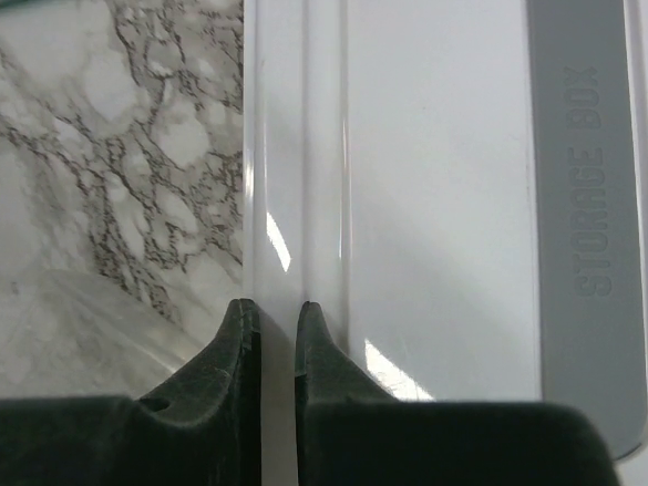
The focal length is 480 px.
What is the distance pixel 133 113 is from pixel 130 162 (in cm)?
2.2

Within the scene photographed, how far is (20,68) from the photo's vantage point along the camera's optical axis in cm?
21.6

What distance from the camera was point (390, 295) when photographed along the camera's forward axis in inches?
6.00

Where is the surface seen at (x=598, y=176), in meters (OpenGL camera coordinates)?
(0.083, 0.020, -0.148)

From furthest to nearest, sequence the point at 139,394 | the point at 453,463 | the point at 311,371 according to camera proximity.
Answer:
the point at 139,394
the point at 311,371
the point at 453,463

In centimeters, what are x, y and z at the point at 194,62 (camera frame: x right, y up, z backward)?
(-5.8, 8.0, -21.1)

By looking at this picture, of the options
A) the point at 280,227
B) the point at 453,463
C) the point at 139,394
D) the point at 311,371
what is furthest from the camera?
the point at 139,394

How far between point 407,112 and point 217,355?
96 millimetres

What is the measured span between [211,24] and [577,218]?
0.168m

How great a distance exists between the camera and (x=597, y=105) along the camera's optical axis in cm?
14.8

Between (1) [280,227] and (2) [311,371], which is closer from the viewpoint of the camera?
(2) [311,371]

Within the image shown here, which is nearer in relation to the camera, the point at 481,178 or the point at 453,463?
the point at 453,463

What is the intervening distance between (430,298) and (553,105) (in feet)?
0.227

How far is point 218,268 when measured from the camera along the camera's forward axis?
202mm

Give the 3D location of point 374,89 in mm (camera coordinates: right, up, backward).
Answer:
(16, 48, -151)

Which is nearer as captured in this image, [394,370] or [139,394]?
[394,370]

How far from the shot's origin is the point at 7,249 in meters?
0.207

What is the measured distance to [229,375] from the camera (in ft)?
0.283

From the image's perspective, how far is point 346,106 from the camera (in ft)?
0.496

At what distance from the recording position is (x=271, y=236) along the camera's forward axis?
14.7 centimetres

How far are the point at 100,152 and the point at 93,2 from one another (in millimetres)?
71

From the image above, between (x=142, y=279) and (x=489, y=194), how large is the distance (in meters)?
0.142

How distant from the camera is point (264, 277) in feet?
0.482
